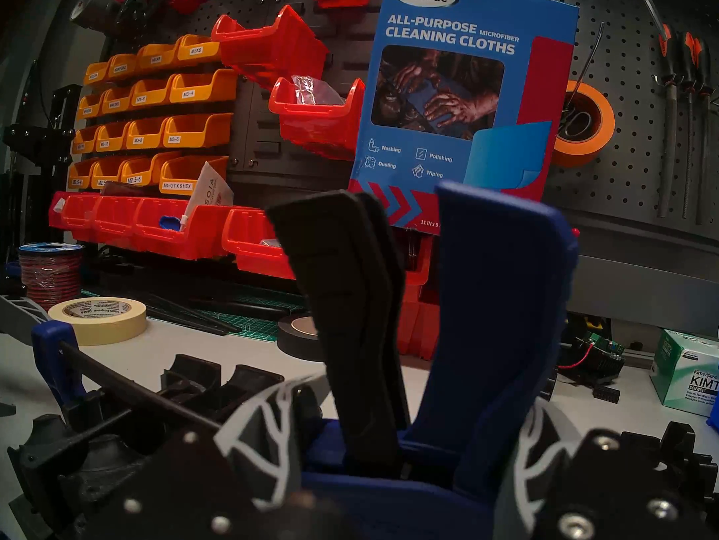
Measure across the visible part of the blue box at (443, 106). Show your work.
True size ~ 17.6 cm
Opposite edges: (366, 91), (557, 128)
Size in pixels = sqrt((557 - 366)**2 + (128 - 91)**2) = 195 px
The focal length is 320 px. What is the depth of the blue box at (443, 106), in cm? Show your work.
Depth = focal length * true size / size in pixels = 320 * 17.6 / 195 = 28.9 cm
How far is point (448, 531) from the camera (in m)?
0.095
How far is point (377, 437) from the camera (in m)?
0.097
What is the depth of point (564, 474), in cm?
6.9
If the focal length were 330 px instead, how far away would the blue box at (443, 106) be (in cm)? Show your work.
Depth = focal length * true size / size in pixels = 330 * 17.6 / 195 = 29.8 cm
